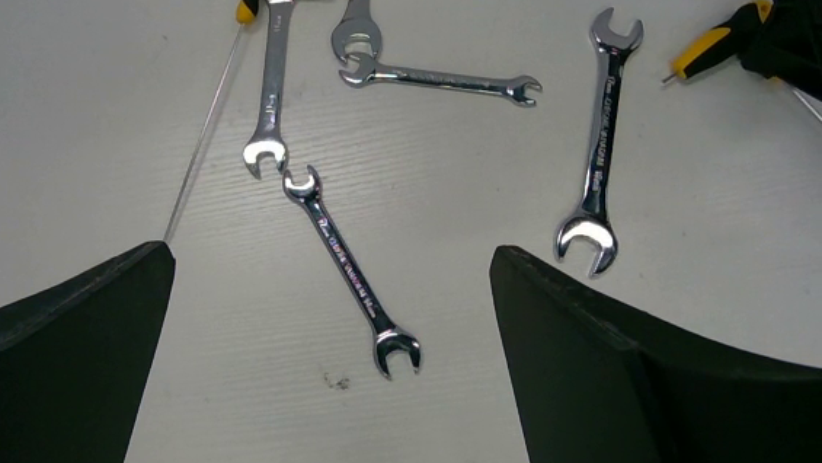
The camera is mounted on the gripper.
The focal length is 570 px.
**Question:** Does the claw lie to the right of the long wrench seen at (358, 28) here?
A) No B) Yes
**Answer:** A) No

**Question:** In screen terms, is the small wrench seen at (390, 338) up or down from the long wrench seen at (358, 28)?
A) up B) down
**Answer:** B) down

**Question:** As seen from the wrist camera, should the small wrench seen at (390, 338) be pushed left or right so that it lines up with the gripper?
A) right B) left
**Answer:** B) left

